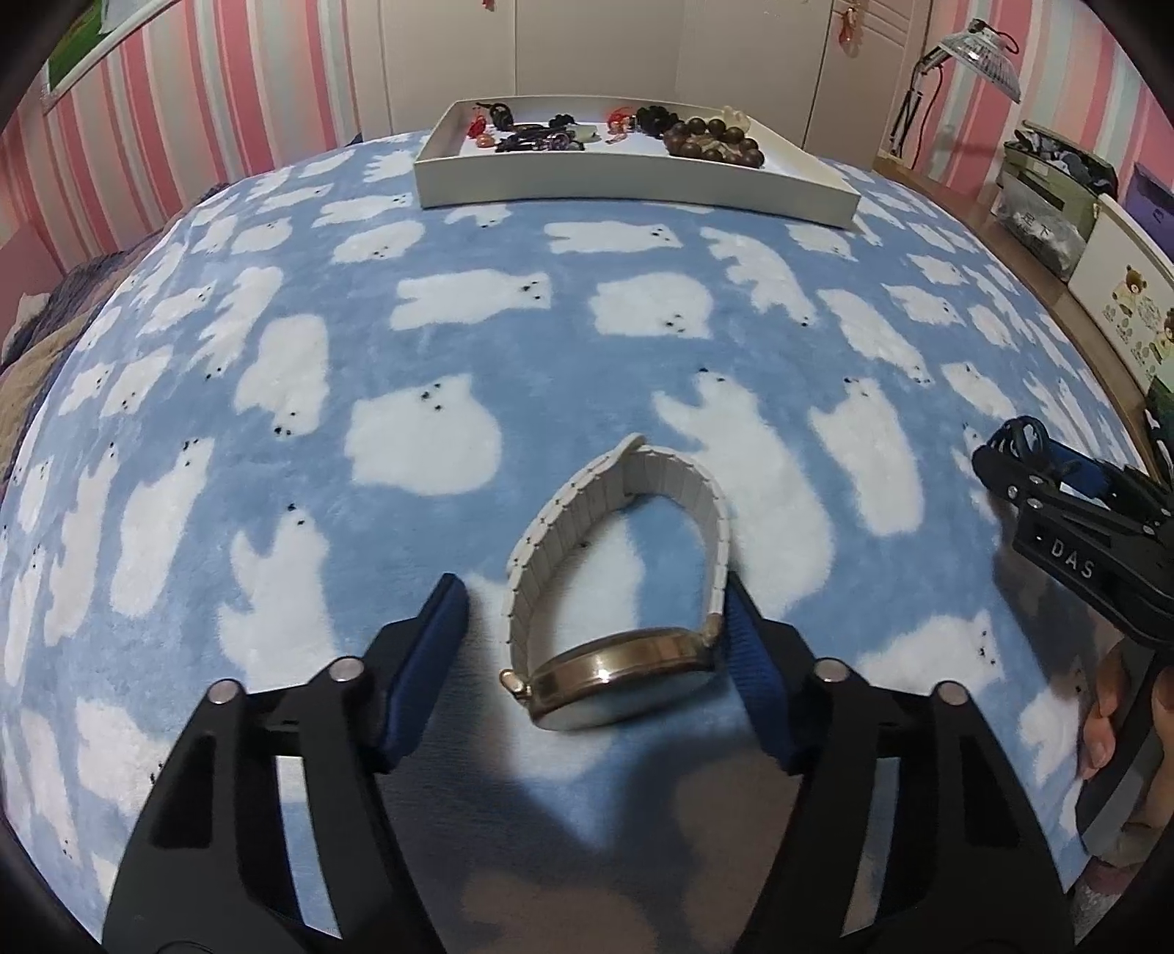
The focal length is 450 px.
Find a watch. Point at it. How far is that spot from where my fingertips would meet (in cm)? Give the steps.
Where the fingertips would meet: at (585, 587), depth ≈ 13.1 cm
Watch: at (617, 677), depth ≈ 8.1 cm
Ahead = object depth − fingertip depth = 8.1 − 13.1 = -5.0 cm
Right of the fingertips ≈ 0.6 cm
Down from the fingertips ≈ 0.6 cm
Total distance = √(ahead² + right² + down²) = √((-5.0)² + 0.6² + 0.6²) = 5.1 cm
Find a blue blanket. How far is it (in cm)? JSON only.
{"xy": [332, 398], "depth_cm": 15.8}
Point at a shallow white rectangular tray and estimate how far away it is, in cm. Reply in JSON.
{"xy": [454, 173], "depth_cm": 23.3}
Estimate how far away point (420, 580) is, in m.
0.12
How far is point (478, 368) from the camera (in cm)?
16.9
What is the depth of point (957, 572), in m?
0.13
